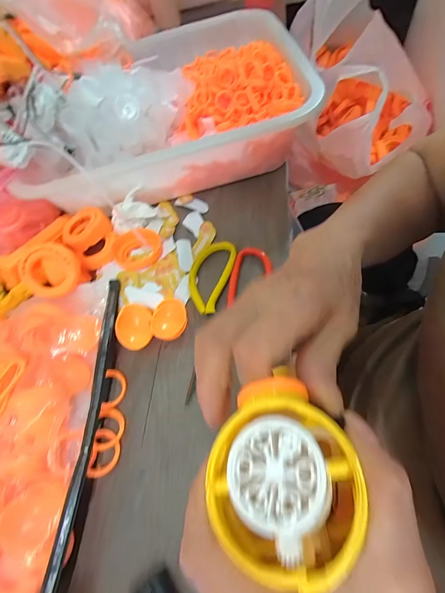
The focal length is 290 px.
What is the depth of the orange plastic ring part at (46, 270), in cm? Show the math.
Edges: (18, 270), (82, 270)
Physical size ≈ 6.8 cm
Size in the image = 82 - 18 = 64 px
Depth = focal length * physical size / size in the image = 290 * 6.8 / 64 = 30.8 cm
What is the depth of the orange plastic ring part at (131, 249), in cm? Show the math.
Edges: (111, 249), (162, 249)
Physical size ≈ 6.1 cm
Size in the image = 162 - 111 = 51 px
Depth = focal length * physical size / size in the image = 290 * 6.1 / 51 = 34.7 cm
